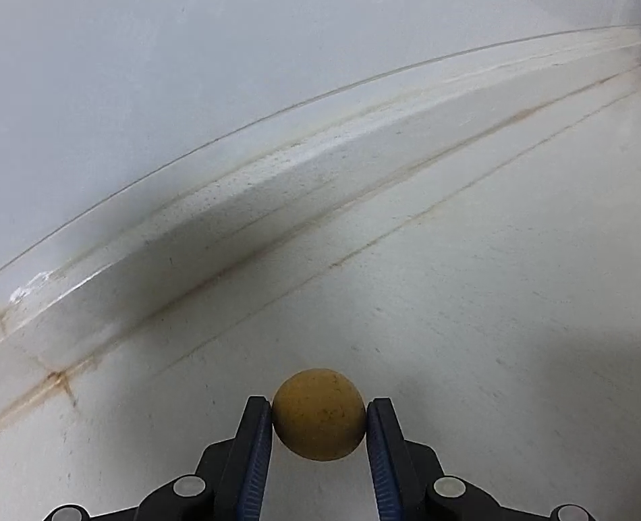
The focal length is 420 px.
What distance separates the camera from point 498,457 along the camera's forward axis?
5.92 inches

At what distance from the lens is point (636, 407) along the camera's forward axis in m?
0.156

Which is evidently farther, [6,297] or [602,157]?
[602,157]

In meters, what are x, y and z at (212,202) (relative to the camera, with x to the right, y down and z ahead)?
(-0.047, -0.026, 0.178)

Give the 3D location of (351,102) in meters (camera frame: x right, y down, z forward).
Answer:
(0.016, -0.080, 0.199)

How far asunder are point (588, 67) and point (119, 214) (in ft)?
1.323

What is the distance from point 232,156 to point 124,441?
136 millimetres

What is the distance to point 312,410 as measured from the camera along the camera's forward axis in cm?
11.1

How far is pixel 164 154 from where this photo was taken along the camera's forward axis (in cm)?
15.7

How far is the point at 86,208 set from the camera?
0.484 feet

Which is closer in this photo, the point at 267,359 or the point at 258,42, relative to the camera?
the point at 258,42

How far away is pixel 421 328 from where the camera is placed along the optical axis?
7.35 inches

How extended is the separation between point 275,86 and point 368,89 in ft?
0.182

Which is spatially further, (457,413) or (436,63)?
(436,63)

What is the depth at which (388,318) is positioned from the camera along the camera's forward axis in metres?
0.190

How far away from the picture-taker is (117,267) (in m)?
0.163

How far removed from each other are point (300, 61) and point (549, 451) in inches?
7.97

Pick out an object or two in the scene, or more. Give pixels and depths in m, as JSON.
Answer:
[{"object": "small round yellow-brown fruit", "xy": [318, 407], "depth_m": 0.112}, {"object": "raised ledge", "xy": [256, 198], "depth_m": 0.189}]
